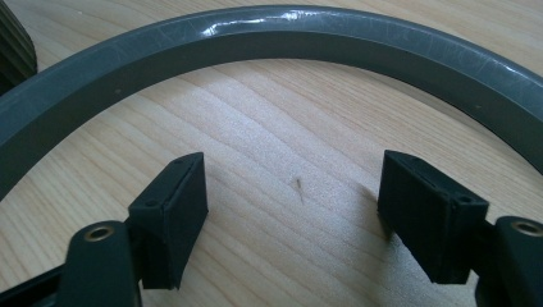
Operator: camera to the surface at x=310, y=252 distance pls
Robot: 3.8 inches
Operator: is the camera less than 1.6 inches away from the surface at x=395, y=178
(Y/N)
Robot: N
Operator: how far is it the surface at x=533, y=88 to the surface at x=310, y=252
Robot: 4.2 inches
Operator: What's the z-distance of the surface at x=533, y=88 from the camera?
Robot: 4.2 inches
